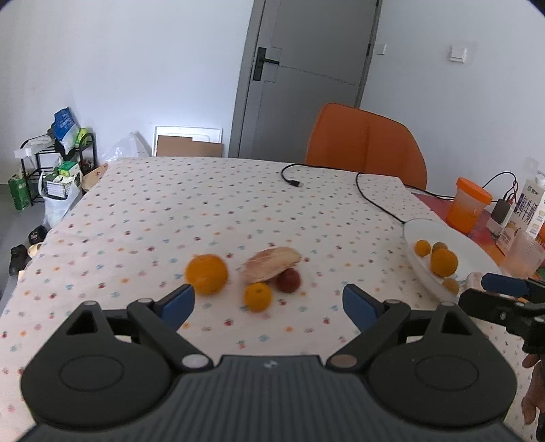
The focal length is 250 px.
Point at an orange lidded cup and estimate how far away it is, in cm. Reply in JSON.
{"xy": [468, 206], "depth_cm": 44.4}
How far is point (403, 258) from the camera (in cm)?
32.8
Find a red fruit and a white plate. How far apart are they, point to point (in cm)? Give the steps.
Red fruit: at (288, 280), depth ≈ 23.8 cm
White plate: at (466, 248), depth ≈ 34.0 cm
Offset in the image plane ≈ 31.8 cm
Depth offset = 34.0 - 23.8 = 10.2 cm
Distance = √(offset in the image plane² + depth offset²) = √(31.8² + 10.2²) = 33.4 cm
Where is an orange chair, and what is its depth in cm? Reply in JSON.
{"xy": [368, 143], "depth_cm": 79.0}
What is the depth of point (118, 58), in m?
1.145
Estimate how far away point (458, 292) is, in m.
0.256
